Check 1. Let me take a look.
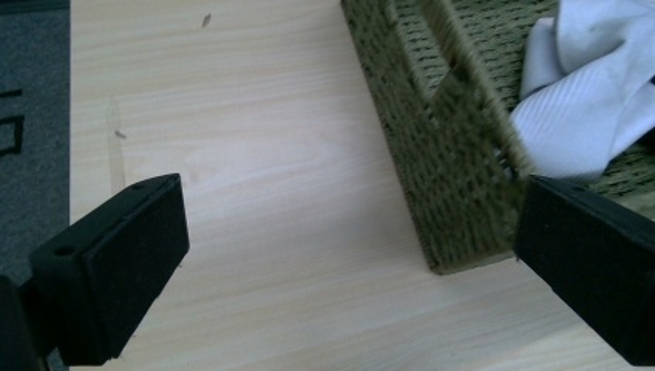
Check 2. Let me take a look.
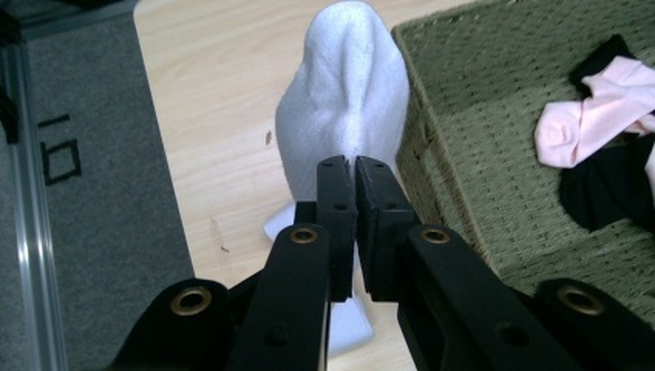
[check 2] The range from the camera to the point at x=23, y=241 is 37.7 inches.
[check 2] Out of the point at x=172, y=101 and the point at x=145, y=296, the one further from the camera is the point at x=145, y=296.
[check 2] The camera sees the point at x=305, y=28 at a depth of 15.3 inches.
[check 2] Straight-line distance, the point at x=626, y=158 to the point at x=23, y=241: 52.8 inches.
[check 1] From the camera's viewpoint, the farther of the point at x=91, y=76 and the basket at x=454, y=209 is the point at x=91, y=76.
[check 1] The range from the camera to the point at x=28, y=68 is 39.4 inches.
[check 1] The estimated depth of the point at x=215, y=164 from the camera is 9.7 inches.
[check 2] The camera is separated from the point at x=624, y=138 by 13.6 inches.
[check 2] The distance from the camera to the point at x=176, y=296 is 2.4 inches.
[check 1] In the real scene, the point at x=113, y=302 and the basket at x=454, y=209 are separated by 6.4 inches, point to point.
